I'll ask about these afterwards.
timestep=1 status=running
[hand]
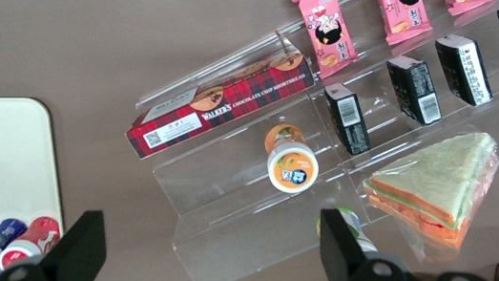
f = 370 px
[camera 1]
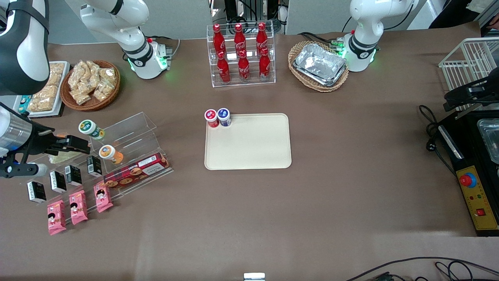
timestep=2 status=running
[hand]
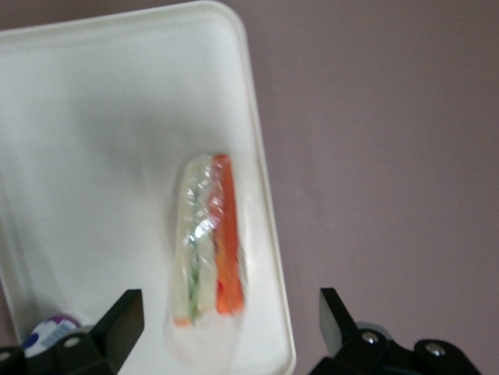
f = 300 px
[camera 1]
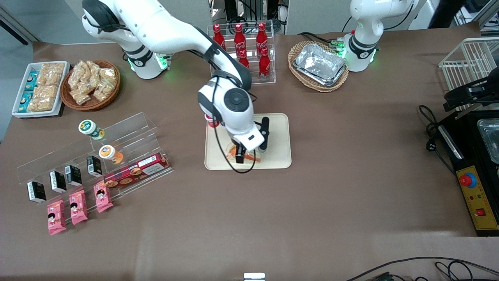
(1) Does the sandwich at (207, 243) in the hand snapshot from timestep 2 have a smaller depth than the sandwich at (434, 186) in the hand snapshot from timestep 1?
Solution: Yep
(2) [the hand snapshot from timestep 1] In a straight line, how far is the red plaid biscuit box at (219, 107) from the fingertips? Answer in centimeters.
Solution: Approx. 29.4cm
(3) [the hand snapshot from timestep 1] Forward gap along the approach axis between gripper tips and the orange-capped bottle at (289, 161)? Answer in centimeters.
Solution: Approx. 23.8cm
